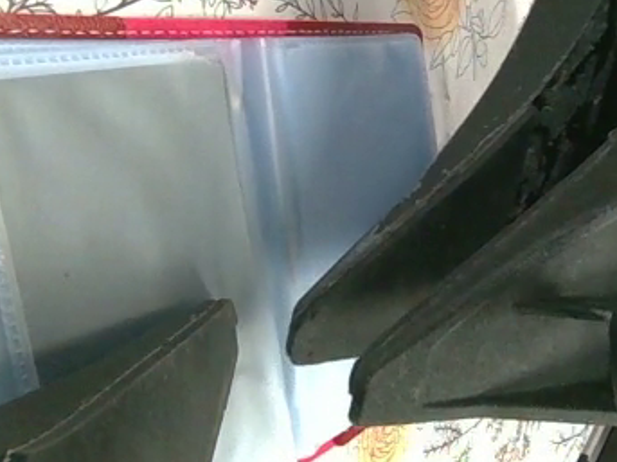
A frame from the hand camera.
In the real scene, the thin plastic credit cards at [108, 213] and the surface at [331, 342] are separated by 5 centimetres, point to point.
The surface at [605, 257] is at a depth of 15 centimetres.
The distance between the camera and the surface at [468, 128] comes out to 17 centimetres.
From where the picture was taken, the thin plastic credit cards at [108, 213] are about 14 centimetres away.
